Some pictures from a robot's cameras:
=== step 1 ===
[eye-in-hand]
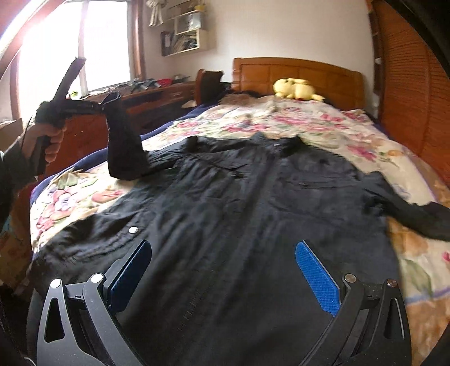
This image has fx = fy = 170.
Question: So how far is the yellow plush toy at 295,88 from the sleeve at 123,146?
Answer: 149.9cm

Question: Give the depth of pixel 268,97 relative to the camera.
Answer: 138.4cm

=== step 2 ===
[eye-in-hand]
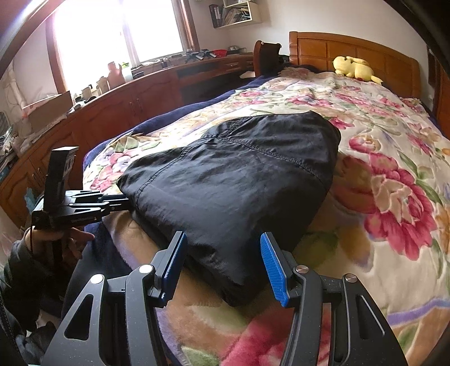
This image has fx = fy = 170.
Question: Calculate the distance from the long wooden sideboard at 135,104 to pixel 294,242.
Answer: 117.3cm

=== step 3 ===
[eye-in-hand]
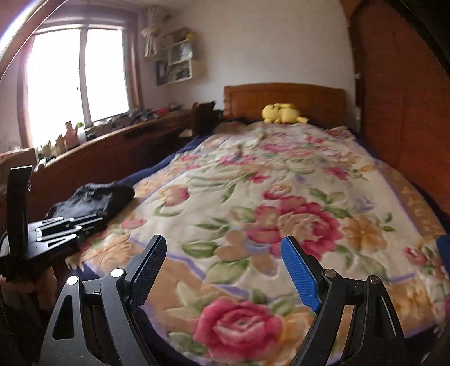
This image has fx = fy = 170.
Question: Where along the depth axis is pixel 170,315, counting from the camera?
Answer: 22.9cm

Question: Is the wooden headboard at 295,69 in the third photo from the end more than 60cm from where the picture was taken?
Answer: yes

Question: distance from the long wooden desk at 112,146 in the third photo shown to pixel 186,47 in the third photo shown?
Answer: 151.8cm

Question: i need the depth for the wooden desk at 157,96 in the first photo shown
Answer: 137.5cm

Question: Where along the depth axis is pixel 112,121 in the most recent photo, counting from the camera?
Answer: 136.6cm

